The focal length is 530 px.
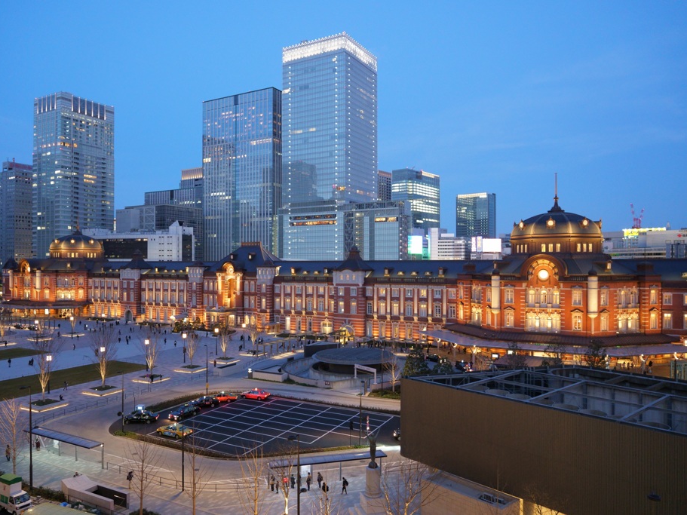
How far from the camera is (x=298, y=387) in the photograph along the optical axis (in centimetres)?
5846

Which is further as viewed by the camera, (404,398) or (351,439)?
(351,439)

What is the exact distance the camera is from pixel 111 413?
48299 millimetres

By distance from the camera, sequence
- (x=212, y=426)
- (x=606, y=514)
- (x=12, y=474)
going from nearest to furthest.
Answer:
(x=606, y=514) < (x=12, y=474) < (x=212, y=426)

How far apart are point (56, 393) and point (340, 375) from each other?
99.6 feet

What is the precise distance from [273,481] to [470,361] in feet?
141

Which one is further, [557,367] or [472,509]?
[557,367]

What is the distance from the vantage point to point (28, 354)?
75.9m

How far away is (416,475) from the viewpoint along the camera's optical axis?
28.8 meters

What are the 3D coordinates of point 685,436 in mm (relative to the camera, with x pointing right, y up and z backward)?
(12644, -6637, -19599)

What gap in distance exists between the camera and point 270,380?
62.3 meters

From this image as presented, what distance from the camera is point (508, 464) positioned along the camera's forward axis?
24.4m

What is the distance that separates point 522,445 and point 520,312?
51.0 meters

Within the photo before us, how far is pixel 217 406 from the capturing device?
51593mm

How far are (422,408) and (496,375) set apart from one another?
6.27 m

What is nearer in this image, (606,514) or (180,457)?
(606,514)

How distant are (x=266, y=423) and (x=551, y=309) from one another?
43.2 m

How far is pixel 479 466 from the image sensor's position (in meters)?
25.5

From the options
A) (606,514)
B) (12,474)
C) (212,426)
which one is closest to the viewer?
(606,514)

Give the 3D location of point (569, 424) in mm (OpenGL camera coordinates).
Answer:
(9618, -7129, -22491)

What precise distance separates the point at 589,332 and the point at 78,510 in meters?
61.3

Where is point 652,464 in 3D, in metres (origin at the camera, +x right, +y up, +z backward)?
(11.83, -7.95, -20.29)

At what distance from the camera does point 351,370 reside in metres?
62.4
